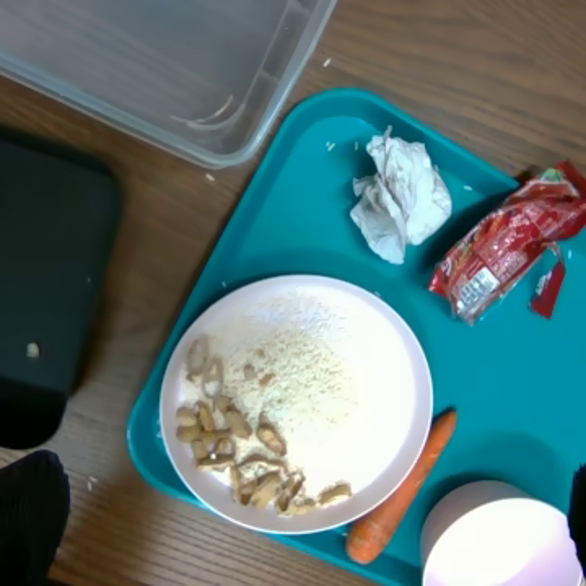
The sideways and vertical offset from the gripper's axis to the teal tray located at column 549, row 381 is 17 centimetres right and 16 centimetres down.
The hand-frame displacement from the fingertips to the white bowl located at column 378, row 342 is 4 centimetres right, 12 centimetres down and 25 centimetres forward.
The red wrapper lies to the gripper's right.
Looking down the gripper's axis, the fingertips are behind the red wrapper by 27 centimetres.
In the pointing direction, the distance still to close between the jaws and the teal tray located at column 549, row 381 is 26 centimetres.
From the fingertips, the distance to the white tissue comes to 25 centimetres.
